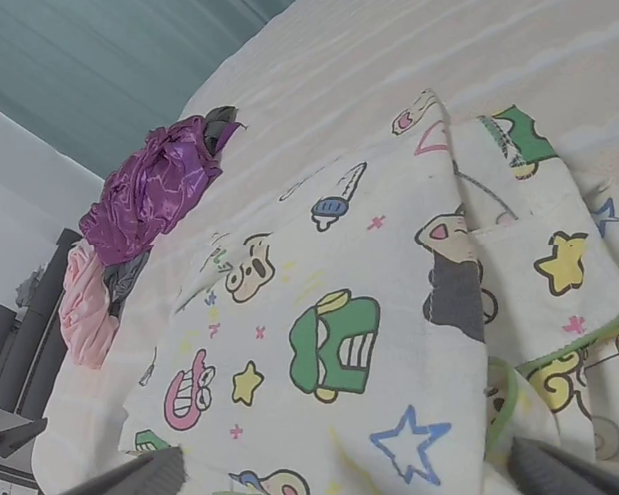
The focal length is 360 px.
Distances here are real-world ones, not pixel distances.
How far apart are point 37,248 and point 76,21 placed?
1455mm

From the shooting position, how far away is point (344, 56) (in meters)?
0.441

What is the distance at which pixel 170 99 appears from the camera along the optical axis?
1808mm

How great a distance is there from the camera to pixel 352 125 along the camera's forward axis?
12.69 inches

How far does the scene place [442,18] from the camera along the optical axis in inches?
12.44

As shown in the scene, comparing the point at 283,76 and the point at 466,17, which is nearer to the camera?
the point at 466,17

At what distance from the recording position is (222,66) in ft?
4.452

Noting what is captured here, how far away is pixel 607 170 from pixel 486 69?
135mm

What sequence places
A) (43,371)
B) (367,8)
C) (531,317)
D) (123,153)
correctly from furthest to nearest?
(123,153), (43,371), (367,8), (531,317)

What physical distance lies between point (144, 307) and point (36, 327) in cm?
198.3

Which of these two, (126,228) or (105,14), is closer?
(126,228)

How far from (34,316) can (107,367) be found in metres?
1.924

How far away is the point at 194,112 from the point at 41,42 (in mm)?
1274

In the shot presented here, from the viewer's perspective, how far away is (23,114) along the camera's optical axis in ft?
6.339

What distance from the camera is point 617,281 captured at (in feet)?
0.301

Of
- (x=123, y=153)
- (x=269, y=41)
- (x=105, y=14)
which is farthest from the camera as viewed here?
(x=123, y=153)

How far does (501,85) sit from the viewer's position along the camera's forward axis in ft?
0.690

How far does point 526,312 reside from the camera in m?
0.109

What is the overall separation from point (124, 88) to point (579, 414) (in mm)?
2201

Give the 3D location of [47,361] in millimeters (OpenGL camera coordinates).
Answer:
(-1552, -637, -1797)

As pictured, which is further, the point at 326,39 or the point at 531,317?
the point at 326,39

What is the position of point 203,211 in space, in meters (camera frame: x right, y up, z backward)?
(-0.150, 0.051, -0.500)

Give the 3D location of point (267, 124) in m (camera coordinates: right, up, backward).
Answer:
(-0.060, 0.175, -0.502)
